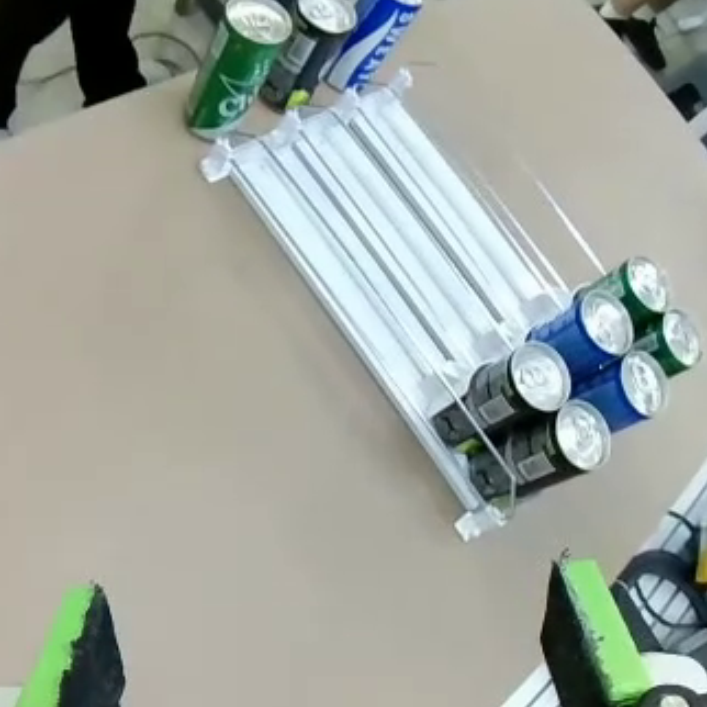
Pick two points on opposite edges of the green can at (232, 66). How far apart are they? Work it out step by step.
True span ≈ 4.6 cm
Opposite edges: (208, 54), (262, 81)
Span in the image = √((262 − 208)² + (81 − 54)²) = 60 px
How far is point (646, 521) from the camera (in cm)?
69.8
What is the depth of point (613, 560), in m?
0.668
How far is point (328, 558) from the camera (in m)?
0.574
